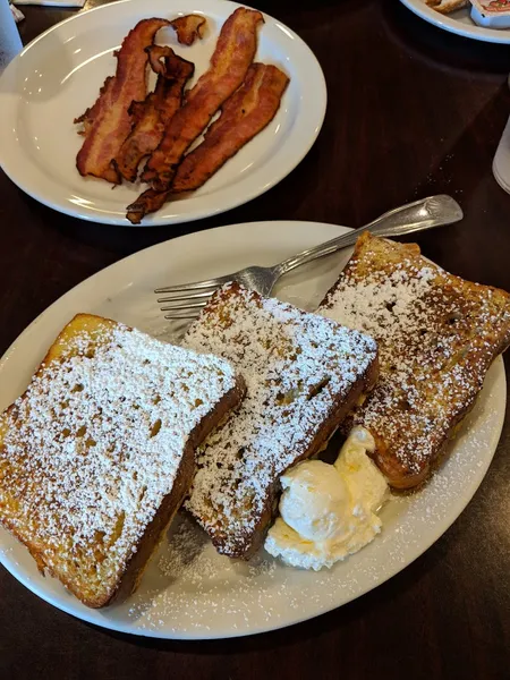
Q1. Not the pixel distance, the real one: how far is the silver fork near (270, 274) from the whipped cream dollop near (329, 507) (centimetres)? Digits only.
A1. 15

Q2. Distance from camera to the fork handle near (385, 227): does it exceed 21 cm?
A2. yes

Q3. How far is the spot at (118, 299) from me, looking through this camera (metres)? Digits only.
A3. 0.48

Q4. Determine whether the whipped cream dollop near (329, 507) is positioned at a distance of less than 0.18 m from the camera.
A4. no

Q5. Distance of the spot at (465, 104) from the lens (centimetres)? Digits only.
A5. 59

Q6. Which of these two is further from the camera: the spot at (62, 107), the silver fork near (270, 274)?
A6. spot at (62, 107)

